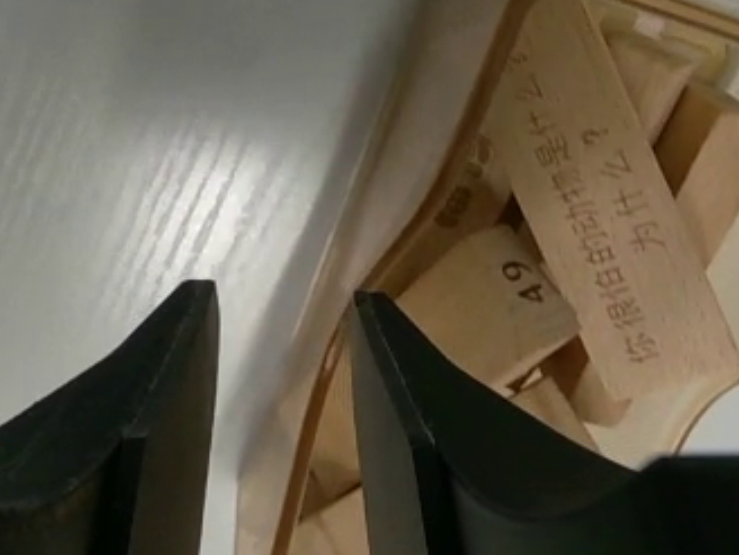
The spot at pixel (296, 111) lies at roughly 19 cm from the camera.
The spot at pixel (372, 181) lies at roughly 19 cm from the camera.
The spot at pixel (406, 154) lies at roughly 18 cm from the camera.
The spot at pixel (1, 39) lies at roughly 17 cm from the camera.
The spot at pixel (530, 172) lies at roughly 16 cm from the camera.
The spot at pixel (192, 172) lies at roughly 19 cm from the camera.
